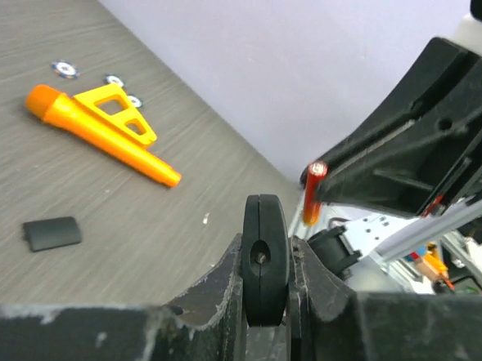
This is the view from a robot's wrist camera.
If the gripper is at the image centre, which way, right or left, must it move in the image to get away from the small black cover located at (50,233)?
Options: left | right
right
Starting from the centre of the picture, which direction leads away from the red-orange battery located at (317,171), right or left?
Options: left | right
left
